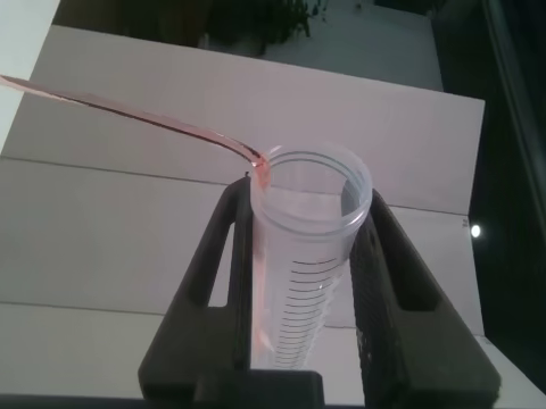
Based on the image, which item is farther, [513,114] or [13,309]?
[513,114]

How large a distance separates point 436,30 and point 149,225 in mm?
3501

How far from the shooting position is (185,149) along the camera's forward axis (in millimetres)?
1112

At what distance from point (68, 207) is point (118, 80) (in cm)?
40.1

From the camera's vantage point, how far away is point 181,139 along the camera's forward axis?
111.2cm

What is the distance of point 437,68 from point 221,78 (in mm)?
2844

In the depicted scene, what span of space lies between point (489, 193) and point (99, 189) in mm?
2690

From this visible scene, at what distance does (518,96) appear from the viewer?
8.745 ft

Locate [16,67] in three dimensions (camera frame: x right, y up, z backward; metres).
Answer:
(-0.232, 0.124, -0.328)

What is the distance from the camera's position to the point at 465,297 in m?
1.227

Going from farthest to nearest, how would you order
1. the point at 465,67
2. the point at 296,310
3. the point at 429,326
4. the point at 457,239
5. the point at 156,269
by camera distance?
the point at 465,67, the point at 457,239, the point at 156,269, the point at 296,310, the point at 429,326

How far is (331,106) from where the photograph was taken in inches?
45.41

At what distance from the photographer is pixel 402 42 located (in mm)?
3303

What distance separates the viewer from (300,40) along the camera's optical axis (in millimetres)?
3059

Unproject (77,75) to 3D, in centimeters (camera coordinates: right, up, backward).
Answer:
(-57.1, 37.8, -106.9)

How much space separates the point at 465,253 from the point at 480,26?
2.584 metres

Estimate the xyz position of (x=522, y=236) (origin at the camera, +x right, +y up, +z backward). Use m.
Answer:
(1.674, -0.218, -2.478)

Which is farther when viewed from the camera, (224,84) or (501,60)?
(501,60)

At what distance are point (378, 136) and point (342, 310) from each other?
0.569 metres

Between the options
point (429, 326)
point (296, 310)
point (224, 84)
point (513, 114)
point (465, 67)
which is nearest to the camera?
point (429, 326)

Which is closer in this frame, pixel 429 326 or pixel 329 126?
pixel 429 326

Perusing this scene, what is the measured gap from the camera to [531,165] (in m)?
2.484

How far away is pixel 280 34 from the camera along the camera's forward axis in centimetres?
298.7
